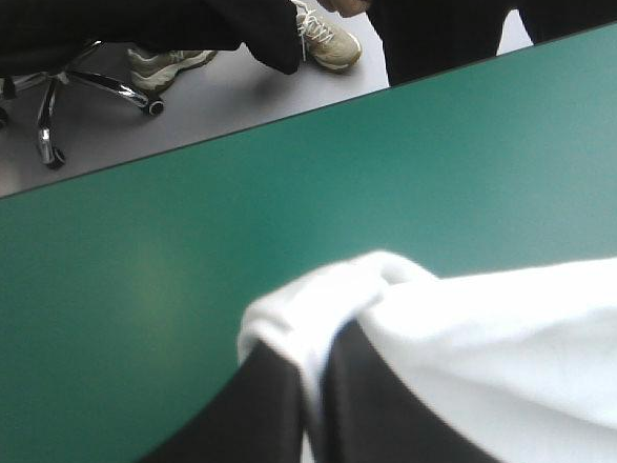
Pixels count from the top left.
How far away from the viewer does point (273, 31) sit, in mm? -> 1189 mm
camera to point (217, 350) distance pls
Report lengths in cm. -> 30.4 cm
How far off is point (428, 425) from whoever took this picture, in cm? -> 7.2 cm
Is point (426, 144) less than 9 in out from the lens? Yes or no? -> no
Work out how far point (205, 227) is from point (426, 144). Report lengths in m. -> 0.155 m
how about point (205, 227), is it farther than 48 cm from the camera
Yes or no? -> no
